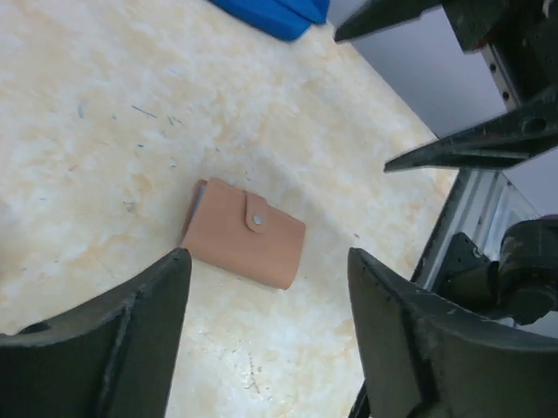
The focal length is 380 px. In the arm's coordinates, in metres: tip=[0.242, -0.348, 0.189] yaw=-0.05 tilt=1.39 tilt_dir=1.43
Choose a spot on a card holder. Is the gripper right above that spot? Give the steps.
Card holder: pixel (241, 235)
Going straight down, the gripper lands at: (166, 334)
Offset right in the image ≈ 0.049 m
Offset up in the image ≈ 0.084 m
Image right, in the arm's axes = (cos(yaw), sin(yaw)) = (cos(-0.05), sin(-0.05)) = (0.999, -0.050)
Image up, in the arm's axes = (-sin(yaw), cos(yaw)) = (0.050, 0.999)
Move = offset right × image right + offset up × image up = 0.049 × (0.999, -0.050) + 0.084 × (0.050, 0.999) = (0.053, 0.081) m
New position = tip + move = (0.242, -0.348) + (0.053, 0.081) = (0.295, -0.267) m
Distance to move = √(0.053² + 0.081²) = 0.097 m
Lined up (within 0.02 m)? 0.097 ≥ 0.02, so no
